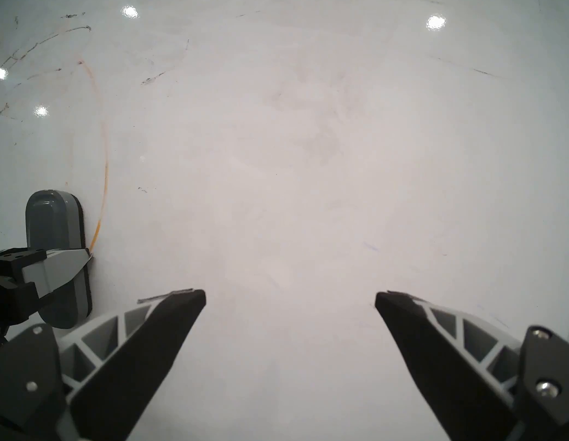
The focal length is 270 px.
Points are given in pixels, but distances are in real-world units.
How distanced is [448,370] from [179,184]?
22.0cm

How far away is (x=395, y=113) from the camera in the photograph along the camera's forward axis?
21.0 cm

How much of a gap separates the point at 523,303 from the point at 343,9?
1.013 feet

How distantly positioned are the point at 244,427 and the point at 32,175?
0.33m

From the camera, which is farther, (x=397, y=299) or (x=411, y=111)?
(x=411, y=111)

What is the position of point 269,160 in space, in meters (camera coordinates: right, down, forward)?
(-0.013, -0.050, 0.218)

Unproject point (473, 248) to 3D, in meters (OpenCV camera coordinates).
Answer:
(0.160, 0.024, 0.208)

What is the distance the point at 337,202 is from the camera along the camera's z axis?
21.6cm

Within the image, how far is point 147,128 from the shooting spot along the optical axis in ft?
0.74

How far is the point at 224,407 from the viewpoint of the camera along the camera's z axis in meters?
0.23

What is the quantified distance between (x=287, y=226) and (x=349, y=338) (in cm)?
10.9

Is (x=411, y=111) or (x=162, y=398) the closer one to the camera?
(x=411, y=111)

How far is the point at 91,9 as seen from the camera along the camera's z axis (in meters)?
0.22

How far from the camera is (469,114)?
0.20 m

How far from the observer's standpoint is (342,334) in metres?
0.22

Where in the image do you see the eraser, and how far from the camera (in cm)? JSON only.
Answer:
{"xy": [52, 222], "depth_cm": 20.5}

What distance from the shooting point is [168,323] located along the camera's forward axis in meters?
0.08

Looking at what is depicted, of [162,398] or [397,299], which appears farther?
[162,398]
